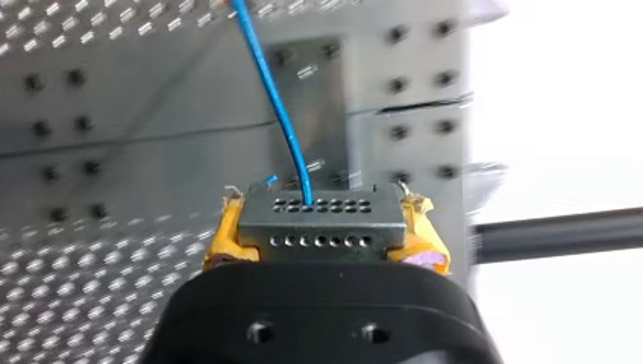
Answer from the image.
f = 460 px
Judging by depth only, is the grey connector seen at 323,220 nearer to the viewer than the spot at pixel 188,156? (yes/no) yes
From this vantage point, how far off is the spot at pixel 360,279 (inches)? 3.4 inches
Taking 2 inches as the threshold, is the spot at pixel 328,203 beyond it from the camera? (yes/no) yes
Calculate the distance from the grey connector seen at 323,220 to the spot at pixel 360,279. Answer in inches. 1.3 inches
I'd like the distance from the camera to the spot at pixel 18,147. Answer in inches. 12.8 inches
